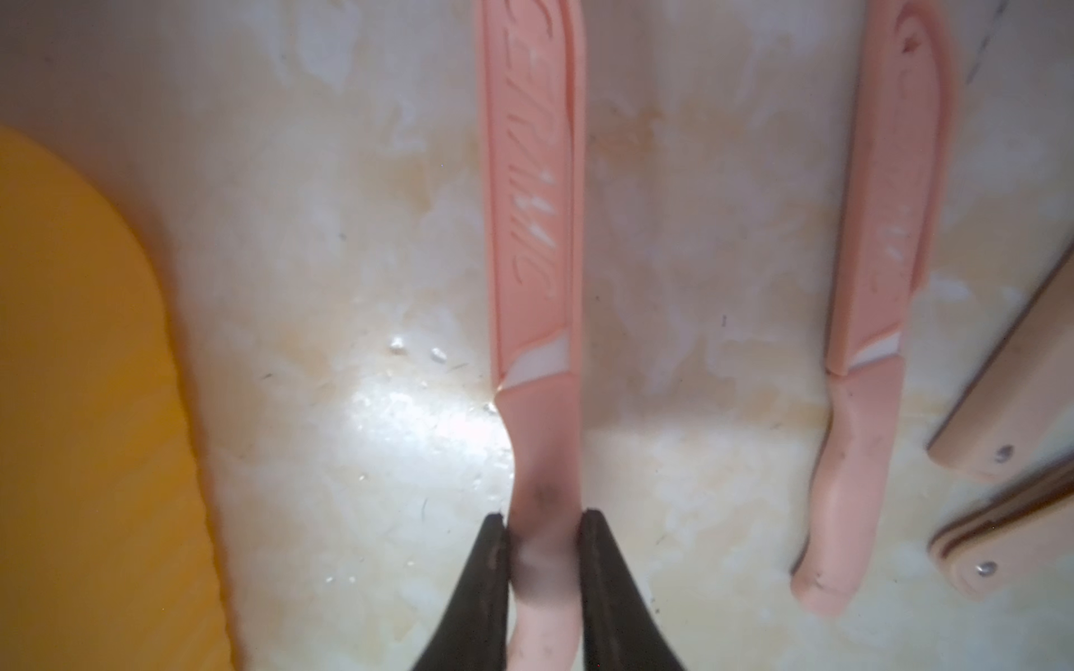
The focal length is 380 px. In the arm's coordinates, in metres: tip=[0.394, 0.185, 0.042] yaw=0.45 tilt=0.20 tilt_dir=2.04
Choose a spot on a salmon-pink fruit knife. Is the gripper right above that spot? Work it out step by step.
Salmon-pink fruit knife: at (900, 150)
Where the gripper would land: (539, 546)
Gap right in the picture: about 0.088 m
Gap up in the picture: about 0.091 m
Picture right, in the arm's axes = (cos(yaw), sin(yaw)) = (cos(0.45), sin(0.45)) = (0.900, 0.435)
Picture up, in the arm's axes = (-sin(yaw), cos(yaw)) = (-0.435, 0.900)
Move = gap right * picture right + gap up * picture up = 0.088 * (0.900, 0.435) + 0.091 * (-0.435, 0.900) = (0.040, 0.120) m
Goal = tip + move = (0.394, 0.185) + (0.040, 0.120) = (0.434, 0.305) m
Length of the move = sqrt(0.040^2 + 0.120^2) = 0.126 m
Lined up (within 0.02 m)? 0.126 >= 0.02, so no
